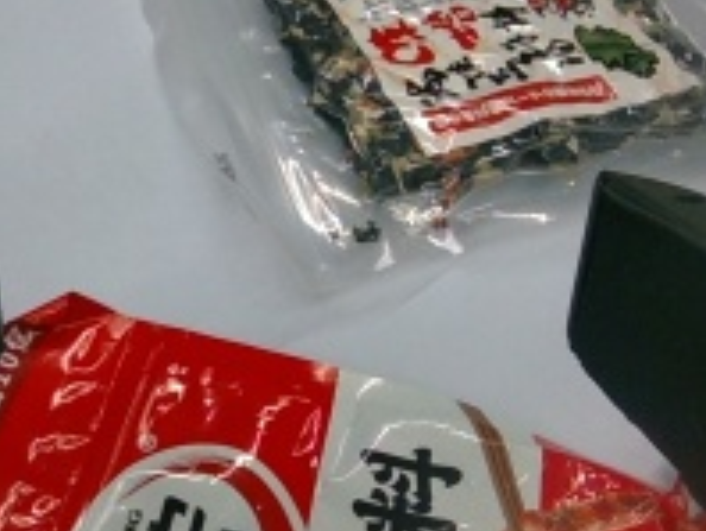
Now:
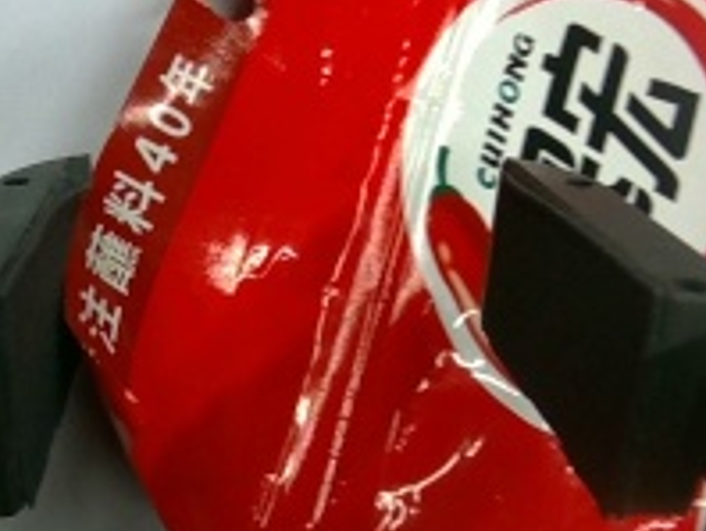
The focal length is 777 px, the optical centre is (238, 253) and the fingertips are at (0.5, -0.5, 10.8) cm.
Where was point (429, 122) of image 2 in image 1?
out of view
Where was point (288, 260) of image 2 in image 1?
out of view
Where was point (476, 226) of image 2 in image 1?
out of view
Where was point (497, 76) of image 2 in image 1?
out of view
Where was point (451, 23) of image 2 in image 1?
[85, 510]
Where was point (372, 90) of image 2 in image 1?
out of view
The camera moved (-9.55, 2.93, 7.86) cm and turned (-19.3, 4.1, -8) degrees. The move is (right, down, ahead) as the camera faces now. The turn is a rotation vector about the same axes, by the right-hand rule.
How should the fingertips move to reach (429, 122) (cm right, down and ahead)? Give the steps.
In image 1: out of view, so can't triangulate
Estimated depth ≈ 12.4 cm
Right of the camera = (x − centre x) × depth / focal length = (429 − 238) × 12.4 / 777 = 3.0 cm
Down from the camera = (y − centre y) × depth / focal length = (122 − 253) × 12.4 / 777 = -2.1 cm
Offset = (right, down, depth) − fingertips = (3.0, -2.1, 12.4) − (0.5, -0.5, 10.8) = (2.5, -1.6, 1.6) cm
Between the fingers? no
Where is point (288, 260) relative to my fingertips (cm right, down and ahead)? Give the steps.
In image 1: out of view, so can't triangulate
Estimated depth ≈ 11.2 cm
Right of the camera = (x − centre x) × depth / focal length = (288 − 238) × 11.2 / 777 = 0.7 cm
Down from the camera = (y − centre y) × depth / focal length = (260 − 253) × 11.2 / 777 = 0.1 cm
Offset = (right, down, depth) − fingertips = (0.7, 0.1, 11.2) − (0.5, -0.5, 10.8) = (0.2, 0.6, 0.4) cm
Between the fingers? yes
